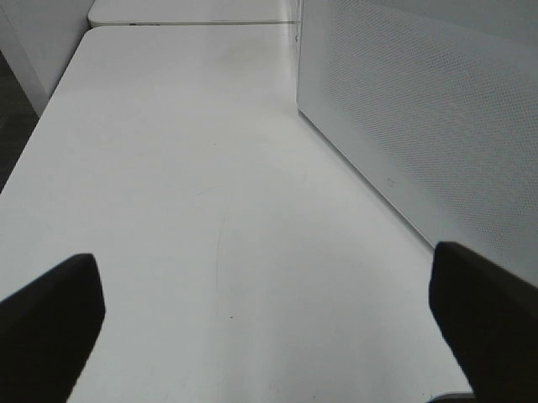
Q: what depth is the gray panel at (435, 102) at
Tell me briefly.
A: 33.7 cm, roughly.
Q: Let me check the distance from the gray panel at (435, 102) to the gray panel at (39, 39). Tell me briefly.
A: Estimated: 52.7 cm.
